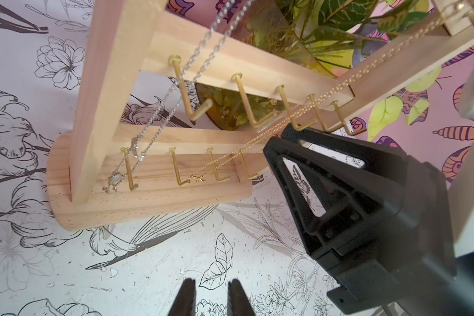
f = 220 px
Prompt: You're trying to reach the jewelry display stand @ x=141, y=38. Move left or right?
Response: left

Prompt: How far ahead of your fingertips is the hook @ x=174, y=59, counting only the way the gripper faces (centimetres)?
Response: 4.9 cm

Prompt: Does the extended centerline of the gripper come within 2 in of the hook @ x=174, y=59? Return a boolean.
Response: false

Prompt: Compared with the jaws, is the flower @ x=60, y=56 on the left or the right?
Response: left

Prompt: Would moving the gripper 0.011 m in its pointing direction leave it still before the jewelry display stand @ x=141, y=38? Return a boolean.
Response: true

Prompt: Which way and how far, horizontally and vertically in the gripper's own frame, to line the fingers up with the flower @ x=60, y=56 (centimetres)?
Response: left by 17.3 cm / up by 7.8 cm

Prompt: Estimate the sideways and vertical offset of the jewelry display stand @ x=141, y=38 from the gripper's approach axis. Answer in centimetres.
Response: left by 2.5 cm / up by 9.0 cm

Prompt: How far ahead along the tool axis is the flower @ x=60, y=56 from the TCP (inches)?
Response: 8.4 in

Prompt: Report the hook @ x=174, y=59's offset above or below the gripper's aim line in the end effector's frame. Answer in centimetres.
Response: up by 8.3 cm

